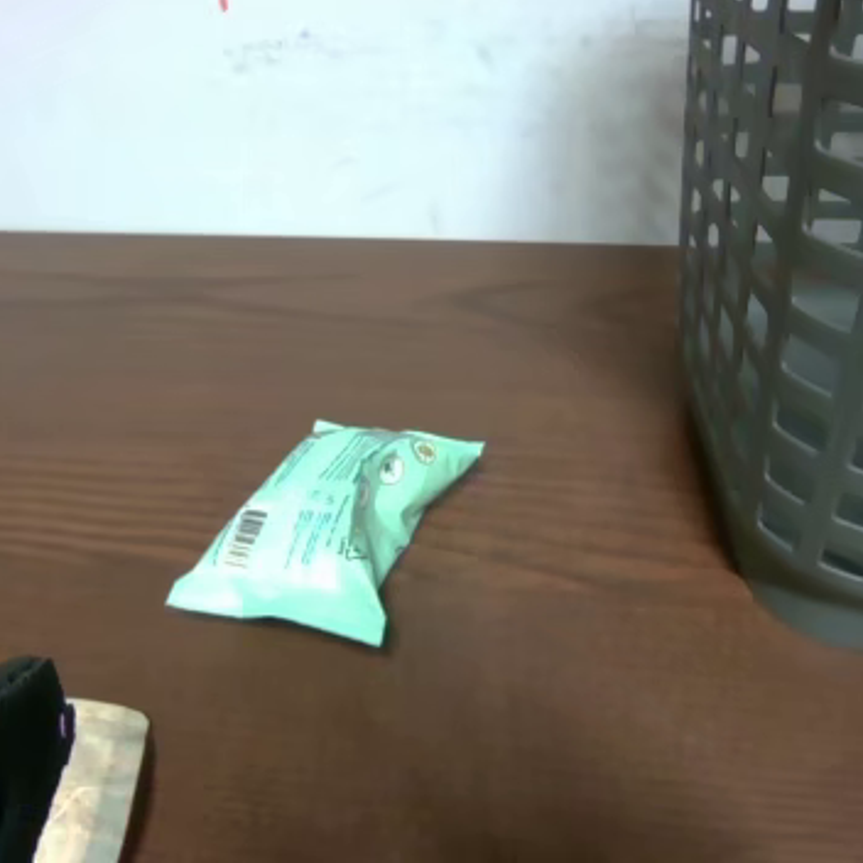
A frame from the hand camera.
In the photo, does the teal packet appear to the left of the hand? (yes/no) yes
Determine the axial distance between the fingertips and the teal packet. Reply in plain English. Moving straight along its axis, the tool tip reaches the level of the teal packet after 16.8 centimetres.
